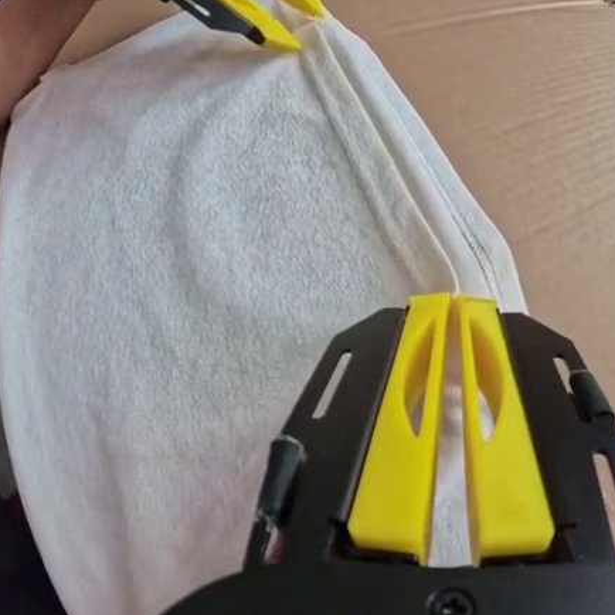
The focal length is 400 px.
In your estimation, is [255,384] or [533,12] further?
[533,12]

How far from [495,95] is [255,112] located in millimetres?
200

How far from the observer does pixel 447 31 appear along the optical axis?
12.52 inches

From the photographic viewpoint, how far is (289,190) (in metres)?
0.27

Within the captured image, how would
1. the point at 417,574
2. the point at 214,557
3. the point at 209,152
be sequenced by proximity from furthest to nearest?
the point at 209,152 > the point at 214,557 > the point at 417,574

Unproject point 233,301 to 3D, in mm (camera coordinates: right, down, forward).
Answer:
(-47, -4, 253)

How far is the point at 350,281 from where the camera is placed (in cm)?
24.0

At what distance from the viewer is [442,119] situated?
27.9cm

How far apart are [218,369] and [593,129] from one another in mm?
345

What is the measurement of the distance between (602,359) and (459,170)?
167 millimetres

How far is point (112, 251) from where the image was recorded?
29.3 centimetres

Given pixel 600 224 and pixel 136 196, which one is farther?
pixel 136 196

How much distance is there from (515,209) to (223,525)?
0.28 metres

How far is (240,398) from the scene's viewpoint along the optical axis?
23.3 cm

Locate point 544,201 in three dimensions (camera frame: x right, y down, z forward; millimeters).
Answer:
(165, -78, 241)

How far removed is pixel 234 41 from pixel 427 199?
0.838 ft

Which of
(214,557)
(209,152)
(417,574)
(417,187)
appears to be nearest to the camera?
(417,574)

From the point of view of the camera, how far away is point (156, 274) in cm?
27.6

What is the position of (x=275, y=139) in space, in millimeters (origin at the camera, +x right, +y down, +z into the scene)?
(-29, -123, 289)

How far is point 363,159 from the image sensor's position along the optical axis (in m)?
0.27

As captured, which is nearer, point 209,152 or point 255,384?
point 255,384

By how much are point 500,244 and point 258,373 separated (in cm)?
16.7

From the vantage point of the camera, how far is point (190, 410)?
9.37 inches
